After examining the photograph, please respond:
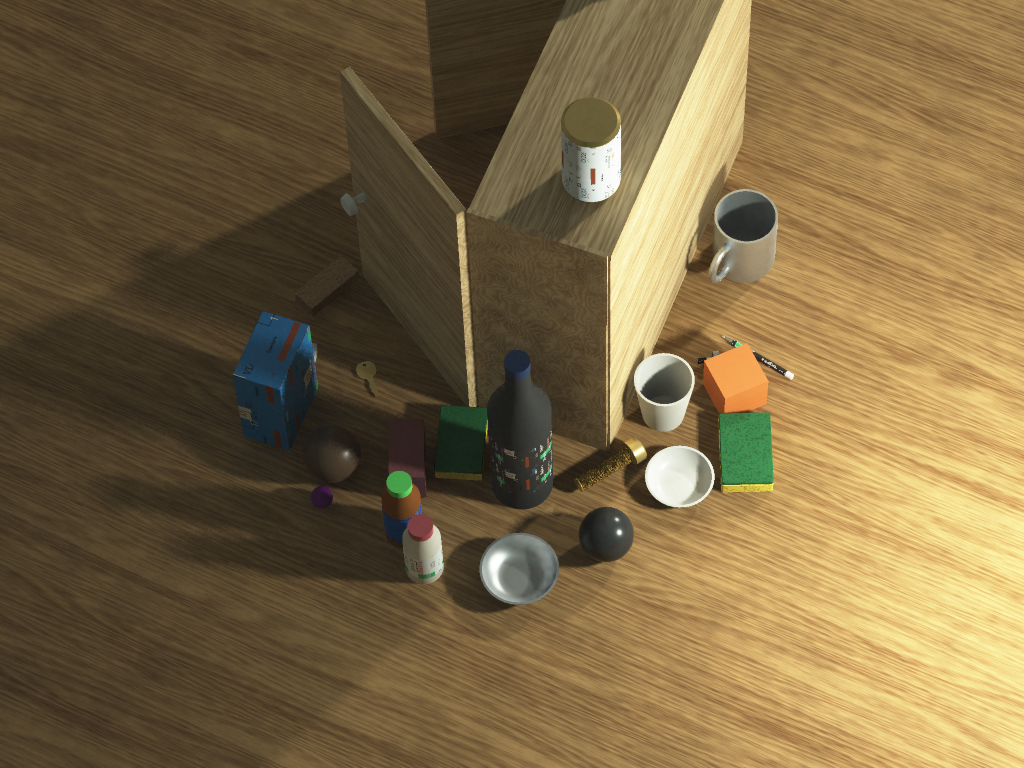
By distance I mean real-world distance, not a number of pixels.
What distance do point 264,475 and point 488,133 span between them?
56.5 cm

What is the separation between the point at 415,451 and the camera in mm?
4293

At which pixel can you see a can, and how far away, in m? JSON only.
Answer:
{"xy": [591, 149], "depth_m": 3.880}

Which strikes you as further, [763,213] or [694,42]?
[763,213]

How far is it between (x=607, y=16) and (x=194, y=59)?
754mm

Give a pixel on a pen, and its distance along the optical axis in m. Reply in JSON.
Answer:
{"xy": [764, 360], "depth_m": 4.397}

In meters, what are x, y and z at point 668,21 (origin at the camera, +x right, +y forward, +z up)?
(0.181, 4.098, 0.419)

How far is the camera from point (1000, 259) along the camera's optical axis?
4.469 m

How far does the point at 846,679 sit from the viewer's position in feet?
13.759

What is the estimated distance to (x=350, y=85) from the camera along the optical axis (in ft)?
13.337

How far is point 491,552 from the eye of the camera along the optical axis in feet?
13.990

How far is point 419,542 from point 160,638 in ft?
1.105

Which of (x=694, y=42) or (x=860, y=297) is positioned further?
(x=860, y=297)

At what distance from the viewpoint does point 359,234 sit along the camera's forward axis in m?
4.382

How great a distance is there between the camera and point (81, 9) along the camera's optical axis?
468.6 cm

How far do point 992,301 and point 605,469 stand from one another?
54.6cm

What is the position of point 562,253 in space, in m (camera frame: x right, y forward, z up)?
(0.057, 3.974, 0.146)

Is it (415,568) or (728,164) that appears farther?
(728,164)

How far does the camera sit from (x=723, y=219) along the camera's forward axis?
445.3 centimetres
